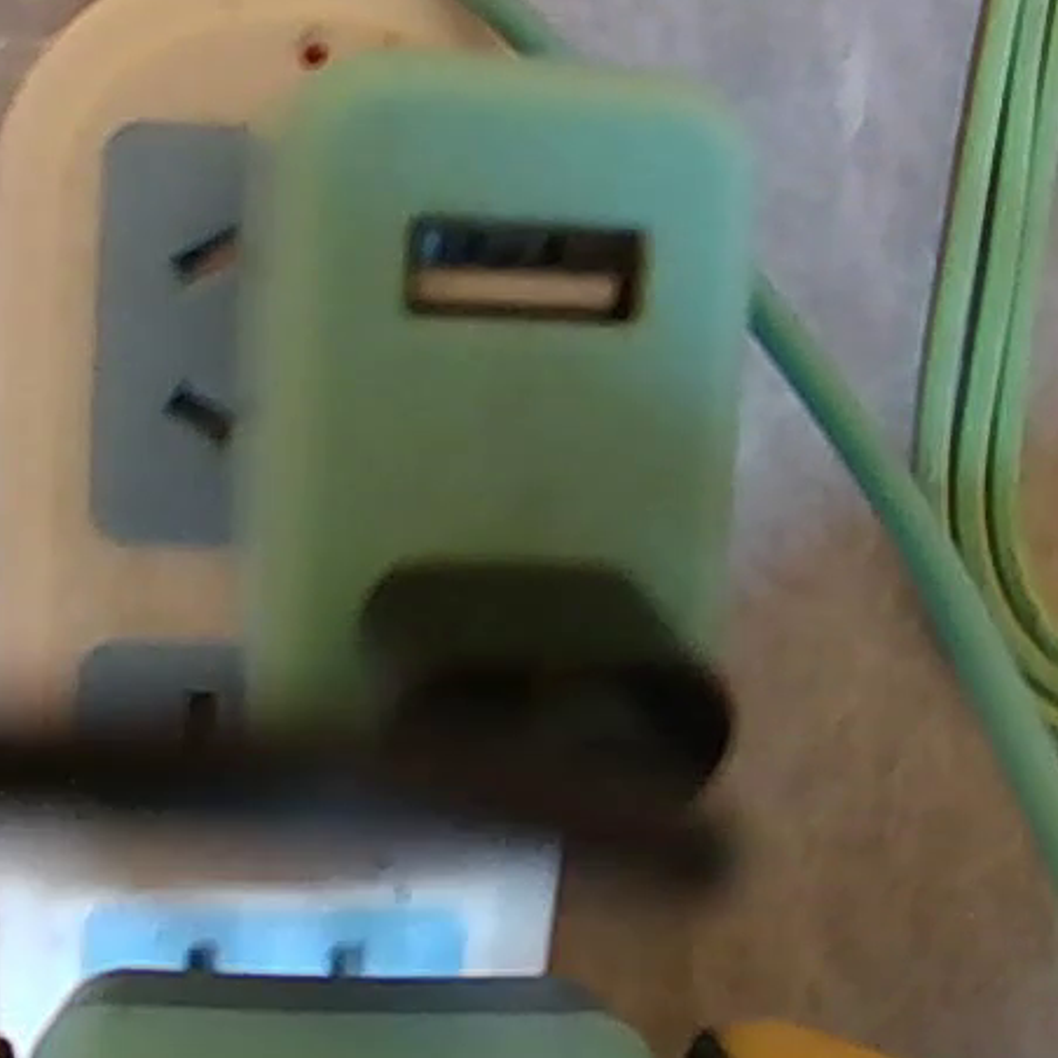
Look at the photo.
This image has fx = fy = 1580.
Is the width of the green charger @ x=499, y=268 above 0.8 in? Write 1 for yes and 0 for no. Answer: 1
What's the depth to the white power strip? Roughly is fine. Tell me briefly. Answer: The camera is 5 in from the white power strip.
please estimate depth for the green charger @ x=499, y=268
Roughly is fine. Tell me briefly. Answer: The camera is 4 in from the green charger @ x=499, y=268.
